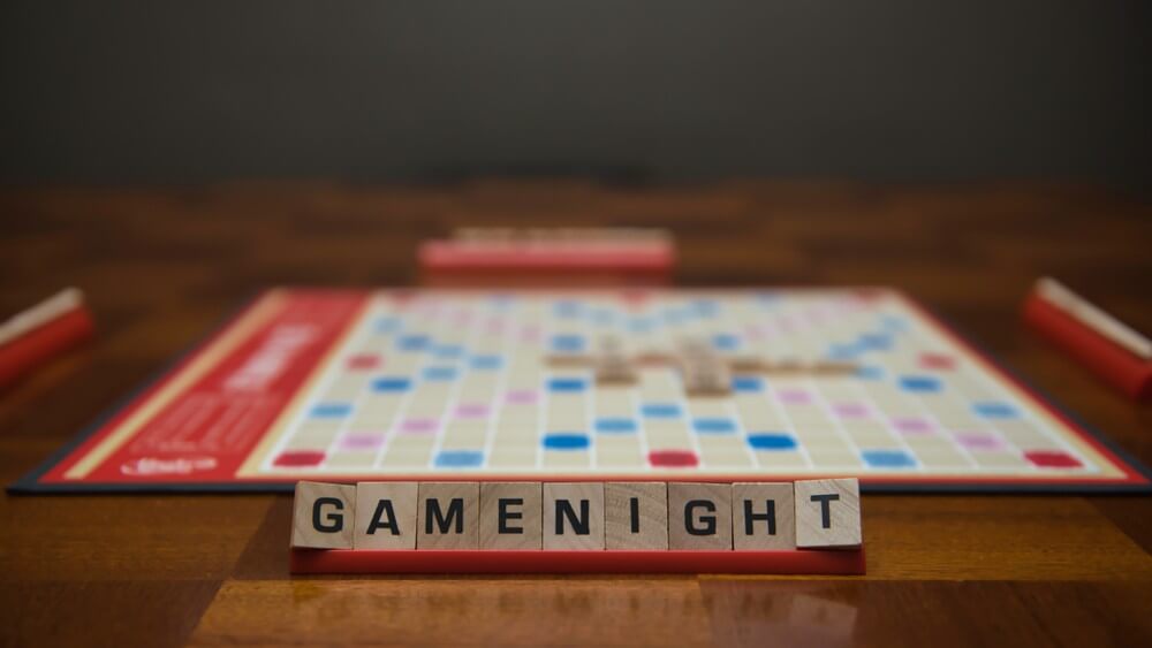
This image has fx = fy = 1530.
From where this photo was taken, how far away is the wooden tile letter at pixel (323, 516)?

It's about 46.0 cm away.

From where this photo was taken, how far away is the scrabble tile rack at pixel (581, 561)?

It's about 45.8 cm away.

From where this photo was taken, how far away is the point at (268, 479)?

It's about 51.2 cm away.

